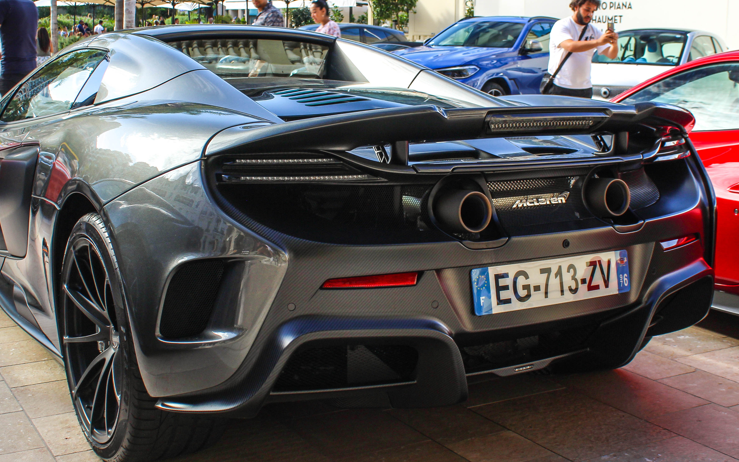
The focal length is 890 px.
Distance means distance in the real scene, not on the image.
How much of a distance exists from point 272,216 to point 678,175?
4.89ft

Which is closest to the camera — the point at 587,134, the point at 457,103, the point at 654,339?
the point at 587,134

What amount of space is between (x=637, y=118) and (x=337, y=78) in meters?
1.44

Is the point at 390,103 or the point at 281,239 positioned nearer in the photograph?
the point at 281,239

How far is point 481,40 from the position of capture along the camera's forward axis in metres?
14.0

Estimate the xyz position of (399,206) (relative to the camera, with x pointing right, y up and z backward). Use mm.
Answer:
(78, 63, -2299)

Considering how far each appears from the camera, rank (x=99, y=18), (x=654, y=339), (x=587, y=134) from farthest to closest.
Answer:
(x=99, y=18) → (x=654, y=339) → (x=587, y=134)

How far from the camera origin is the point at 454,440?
2909 mm

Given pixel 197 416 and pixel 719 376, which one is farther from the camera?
pixel 719 376

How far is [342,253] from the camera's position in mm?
2159

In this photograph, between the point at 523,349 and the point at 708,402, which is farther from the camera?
the point at 708,402

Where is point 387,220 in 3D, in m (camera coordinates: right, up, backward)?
(0.04, 0.03, -2.28)

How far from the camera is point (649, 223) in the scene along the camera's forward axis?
266cm

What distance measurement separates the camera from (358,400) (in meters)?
2.36

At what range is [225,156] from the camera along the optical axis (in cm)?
220

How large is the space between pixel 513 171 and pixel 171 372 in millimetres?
1055

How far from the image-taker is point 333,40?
12.6 feet

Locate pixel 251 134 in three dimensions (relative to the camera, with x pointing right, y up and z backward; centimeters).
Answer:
(-29, 24, -217)

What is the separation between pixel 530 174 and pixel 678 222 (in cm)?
59

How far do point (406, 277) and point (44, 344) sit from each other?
1.56 m

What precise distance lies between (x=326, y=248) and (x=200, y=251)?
0.31 meters

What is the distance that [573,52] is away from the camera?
6998 mm

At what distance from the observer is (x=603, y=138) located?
2.96 meters
